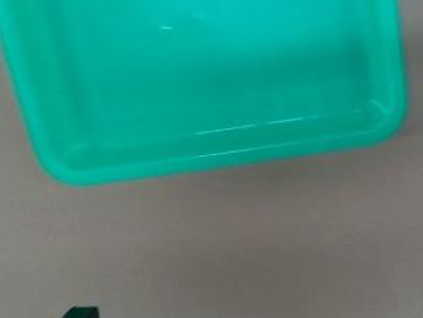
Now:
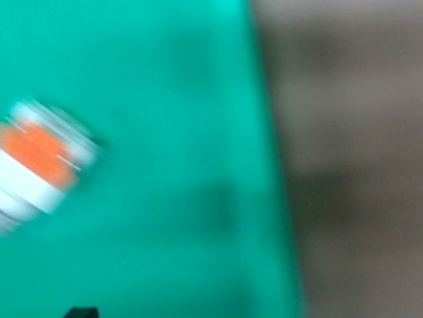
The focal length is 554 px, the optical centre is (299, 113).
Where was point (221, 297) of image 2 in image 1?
[355, 90]
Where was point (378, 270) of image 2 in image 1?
out of view
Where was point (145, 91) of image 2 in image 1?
out of view
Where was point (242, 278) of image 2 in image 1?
[369, 76]
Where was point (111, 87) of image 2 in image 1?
out of view
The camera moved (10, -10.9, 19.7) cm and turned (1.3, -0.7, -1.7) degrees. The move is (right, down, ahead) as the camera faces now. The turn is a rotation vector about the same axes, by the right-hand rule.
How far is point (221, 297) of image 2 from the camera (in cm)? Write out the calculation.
In image 1: (355, 90)
Lens distortion: small
Corrected for the turn = (355, 90) rotated by (-1.3, 0.7, 1.7) degrees = (362, 104)
Shift in y = 104 - 297 = -193 px
Pixels from centre = 104 - 113 = -9 px
Depth = (focal length * move down - pixels from centre * move ahead) / shift = (554 * (-10.9) - (-9) * 19.7) / (-193) = (-6038.6 - (-177.3)) / (-193) = -5861.3 / (-193) = 30.4 cm
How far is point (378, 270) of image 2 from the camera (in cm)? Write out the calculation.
In image 1: out of view, so can't triangulate
Estimated depth ≈ 29.6 cm
